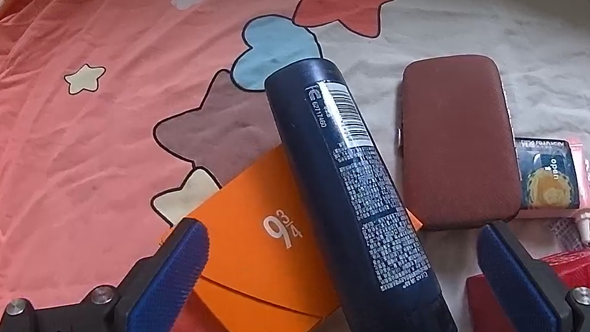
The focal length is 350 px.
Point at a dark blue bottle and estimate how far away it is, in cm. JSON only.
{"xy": [388, 288], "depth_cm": 11.4}
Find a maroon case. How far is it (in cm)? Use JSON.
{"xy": [460, 166], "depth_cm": 17.1}
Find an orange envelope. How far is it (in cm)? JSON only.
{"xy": [265, 283], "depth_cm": 13.9}
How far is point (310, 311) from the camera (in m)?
0.135
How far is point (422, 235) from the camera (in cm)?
17.7
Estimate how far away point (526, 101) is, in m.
0.225
